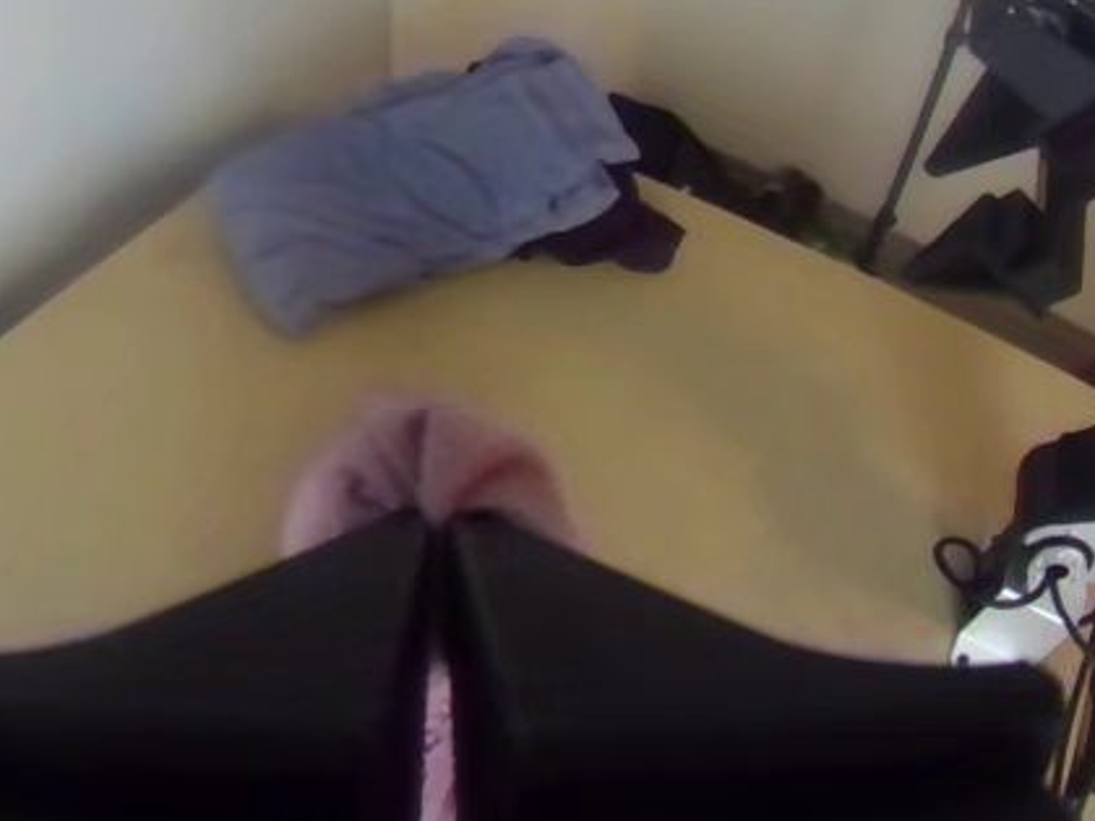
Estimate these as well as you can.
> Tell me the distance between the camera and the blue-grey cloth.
Close to 65.6 centimeters.
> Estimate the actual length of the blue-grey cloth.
I'd say 30.6 centimeters.
